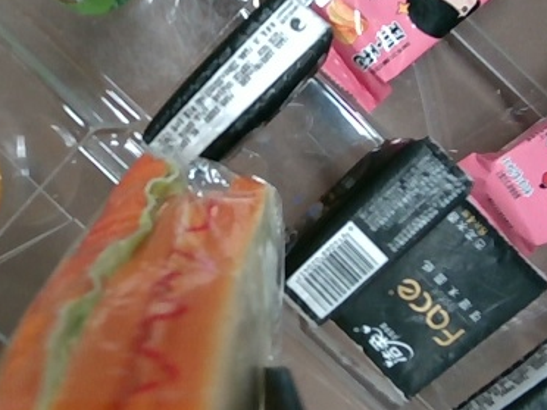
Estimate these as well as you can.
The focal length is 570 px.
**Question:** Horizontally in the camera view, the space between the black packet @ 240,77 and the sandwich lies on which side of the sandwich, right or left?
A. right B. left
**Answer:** A.

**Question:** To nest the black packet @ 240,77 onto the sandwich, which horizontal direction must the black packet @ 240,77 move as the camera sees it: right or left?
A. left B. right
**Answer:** A.

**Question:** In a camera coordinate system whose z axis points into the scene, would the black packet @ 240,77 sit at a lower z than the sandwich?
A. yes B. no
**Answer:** B.

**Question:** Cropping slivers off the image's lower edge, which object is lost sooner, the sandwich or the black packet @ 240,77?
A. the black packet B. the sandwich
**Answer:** B.

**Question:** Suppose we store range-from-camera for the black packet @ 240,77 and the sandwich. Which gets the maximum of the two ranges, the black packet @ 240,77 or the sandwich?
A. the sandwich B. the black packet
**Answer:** B.

